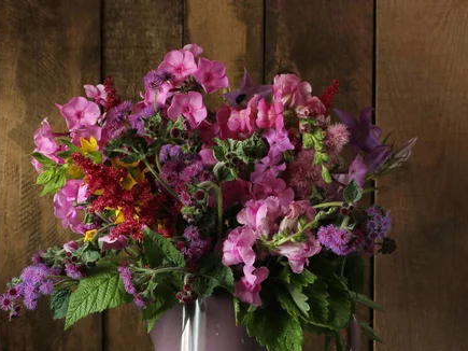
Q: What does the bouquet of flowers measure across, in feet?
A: 1.0
